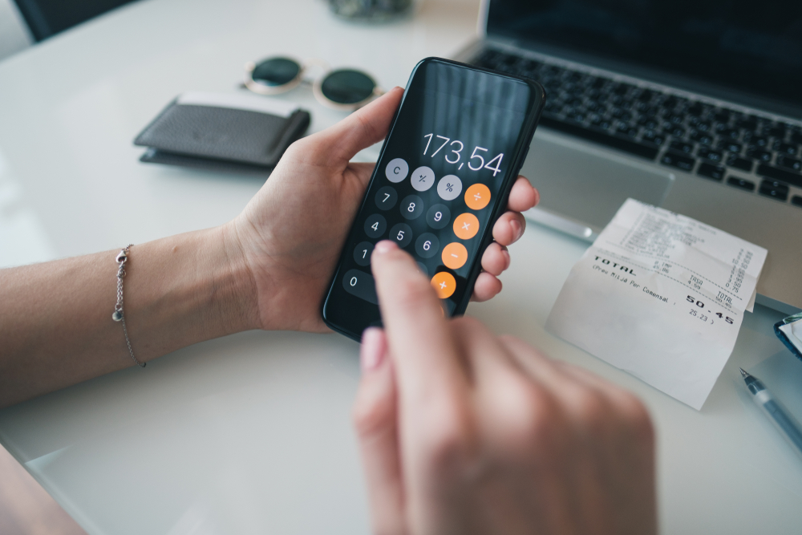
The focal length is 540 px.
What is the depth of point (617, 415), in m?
0.160
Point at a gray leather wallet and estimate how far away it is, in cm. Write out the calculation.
Pixel: (222, 132)
Endpoints: (134, 140), (307, 126)
Span in pixels = √((307 - 134)² + (140 - 126)²) = 174 px
Physical span ≈ 11.2 cm
Depth = focal length × physical span / span in pixels = 540 × 11.2 / 174 = 34.8 cm
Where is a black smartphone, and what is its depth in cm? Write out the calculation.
Pixel: (438, 185)
Endpoints: (354, 337), (498, 72)
Span in pixels = √((498 - 354)² + (337 - 72)²) = 302 px
Physical span ≈ 14.7 cm
Depth = focal length × physical span / span in pixels = 540 × 14.7 / 302 = 26.3 cm
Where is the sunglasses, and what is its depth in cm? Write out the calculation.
Pixel: (322, 87)
Endpoints: (245, 70), (382, 93)
Span in pixels = √((382 - 245)² + (93 - 70)²) = 139 px
Physical span ≈ 10.5 cm
Depth = focal length × physical span / span in pixels = 540 × 10.5 / 139 = 40.8 cm
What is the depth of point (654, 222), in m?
0.283
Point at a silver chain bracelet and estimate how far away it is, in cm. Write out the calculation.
Pixel: (119, 299)
Endpoints: (119, 251), (137, 365)
Span in pixels = √((137 - 119)² + (365 - 251)²) = 115 px
Physical span ≈ 5.6 cm
Depth = focal length × physical span / span in pixels = 540 × 5.6 / 115 = 26.3 cm
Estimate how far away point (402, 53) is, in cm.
48.1
